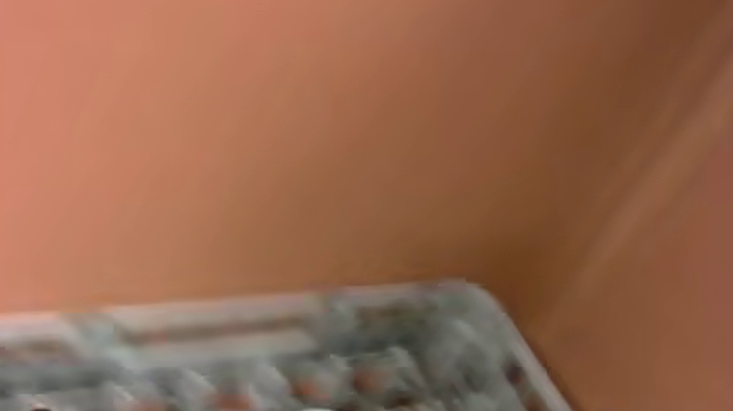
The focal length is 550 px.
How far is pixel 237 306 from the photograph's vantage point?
0.420 meters

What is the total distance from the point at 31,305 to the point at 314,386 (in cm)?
22.7

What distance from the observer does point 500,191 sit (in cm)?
46.9

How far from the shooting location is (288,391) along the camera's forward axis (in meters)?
0.444

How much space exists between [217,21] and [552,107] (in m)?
0.265

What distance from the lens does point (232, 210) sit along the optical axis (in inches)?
14.65

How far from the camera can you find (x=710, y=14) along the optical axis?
434 millimetres

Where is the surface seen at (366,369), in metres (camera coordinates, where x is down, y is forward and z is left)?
(0.147, 0.485, 0.000)

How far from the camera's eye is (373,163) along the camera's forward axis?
1.302 feet

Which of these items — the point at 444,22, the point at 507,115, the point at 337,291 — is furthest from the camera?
the point at 337,291

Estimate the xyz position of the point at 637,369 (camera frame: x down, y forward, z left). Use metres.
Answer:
(0.149, 0.506, -0.244)

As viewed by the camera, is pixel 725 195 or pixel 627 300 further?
pixel 627 300

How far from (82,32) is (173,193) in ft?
0.371

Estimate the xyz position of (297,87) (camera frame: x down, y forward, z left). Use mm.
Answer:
(-71, 333, 42)

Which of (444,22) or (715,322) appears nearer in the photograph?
(444,22)

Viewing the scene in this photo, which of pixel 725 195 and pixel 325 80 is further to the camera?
pixel 725 195

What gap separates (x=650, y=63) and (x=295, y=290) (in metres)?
0.329

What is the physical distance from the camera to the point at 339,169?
0.388 metres

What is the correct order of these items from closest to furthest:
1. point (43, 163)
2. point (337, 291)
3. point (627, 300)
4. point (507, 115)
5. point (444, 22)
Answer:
point (43, 163) → point (444, 22) → point (507, 115) → point (337, 291) → point (627, 300)

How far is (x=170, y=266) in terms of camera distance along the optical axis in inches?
14.95

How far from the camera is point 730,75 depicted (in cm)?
44.7

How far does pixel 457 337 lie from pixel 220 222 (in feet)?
0.841

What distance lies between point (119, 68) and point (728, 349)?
0.477 meters
